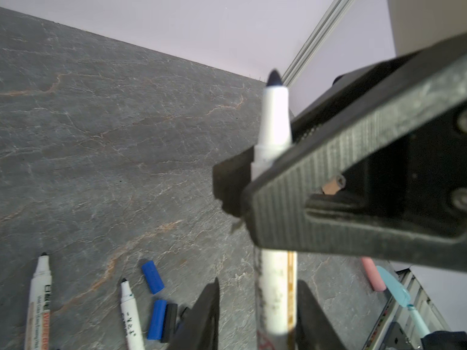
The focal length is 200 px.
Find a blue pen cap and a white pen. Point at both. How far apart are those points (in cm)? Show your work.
Blue pen cap: pixel (150, 271), depth ≈ 23.9 cm
White pen: pixel (39, 300), depth ≈ 18.1 cm
Offset in the image plane ≈ 7.0 cm
Depth offset = 23.9 - 18.1 = 5.8 cm
Total distance = sqrt(offset in the image plane^2 + depth offset^2) = sqrt(7.0^2 + 5.8^2) = 9.1 cm
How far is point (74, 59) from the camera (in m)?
0.35
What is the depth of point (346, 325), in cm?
36.3
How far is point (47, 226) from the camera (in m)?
0.22
